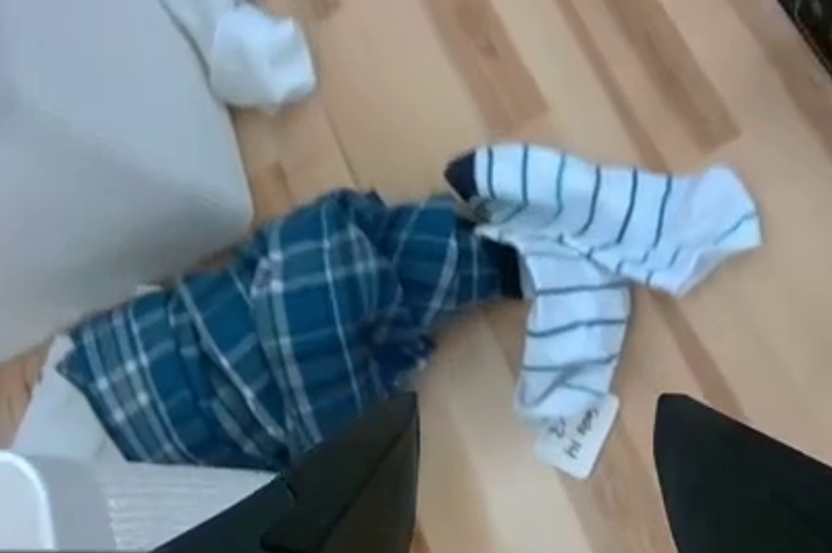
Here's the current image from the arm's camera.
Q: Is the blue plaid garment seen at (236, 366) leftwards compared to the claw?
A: yes
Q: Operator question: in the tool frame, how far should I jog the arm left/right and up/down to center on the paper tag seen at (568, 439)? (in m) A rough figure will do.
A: 0.04m to the right, 0.14m down
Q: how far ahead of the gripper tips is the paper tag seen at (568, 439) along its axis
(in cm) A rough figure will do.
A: ~23cm
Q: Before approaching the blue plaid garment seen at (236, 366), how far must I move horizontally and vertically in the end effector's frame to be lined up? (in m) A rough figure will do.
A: 0.13m to the left, 0.08m down
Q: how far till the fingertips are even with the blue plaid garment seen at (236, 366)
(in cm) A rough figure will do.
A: ~20cm
